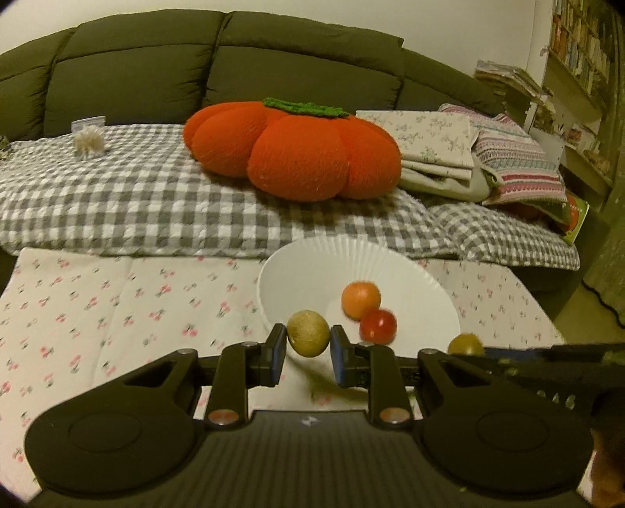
what is distance between the tan-yellow fruit at [308, 333] and the surface at [102, 94] Answer: approximately 0.914 meters
Report the depth value at the tan-yellow fruit at [308, 333]. Answer: approximately 0.146 meters
Depth to the surface at [519, 276], please. Answer: approximately 0.524 meters
